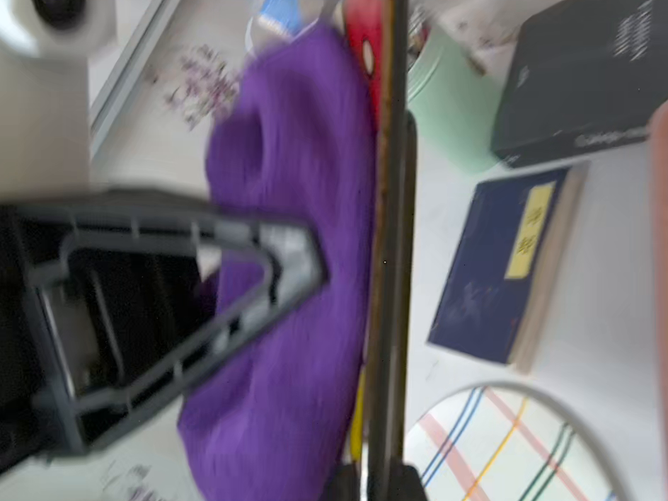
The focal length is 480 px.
the blue book length estimate: 184 mm.
Distance (the blue book at pixel (520, 219), the cloth at pixel (265, 417)): 414 mm.
more remote of the cloth at pixel (265, 417) and the blue book: The blue book.
